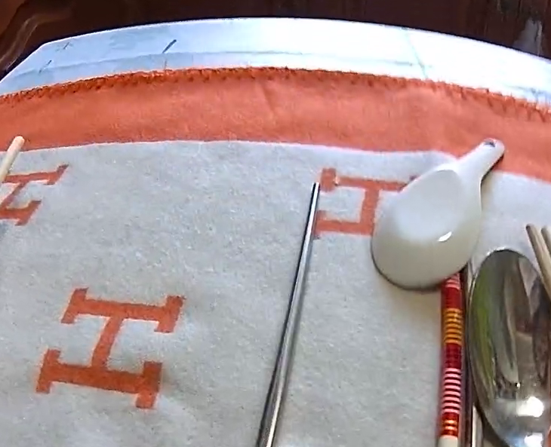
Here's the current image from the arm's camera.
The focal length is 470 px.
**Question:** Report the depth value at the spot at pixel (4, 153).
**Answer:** 24.6 centimeters or so.

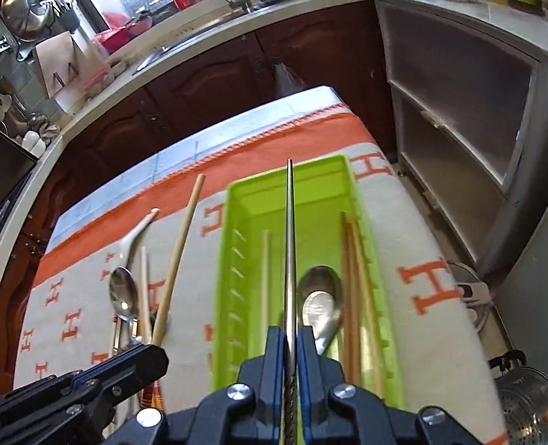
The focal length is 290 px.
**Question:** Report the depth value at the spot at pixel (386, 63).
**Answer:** 82.9 centimeters or so.

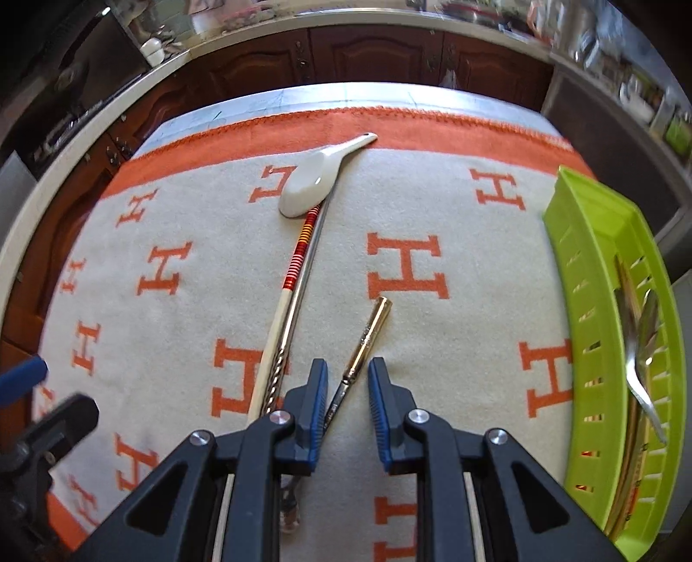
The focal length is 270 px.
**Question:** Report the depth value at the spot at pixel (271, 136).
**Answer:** 22.3 centimeters or so.

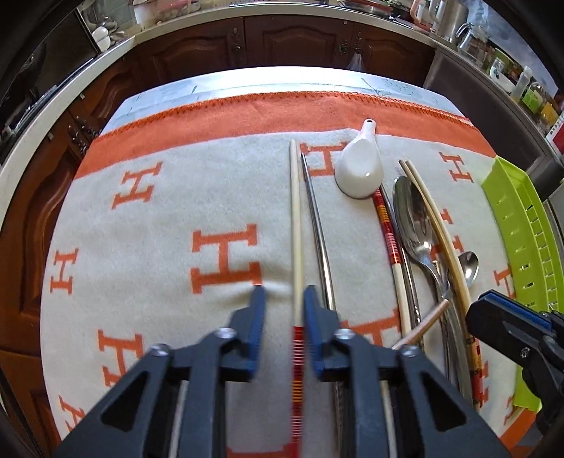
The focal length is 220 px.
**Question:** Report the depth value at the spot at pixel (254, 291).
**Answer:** 11.7 centimeters or so.

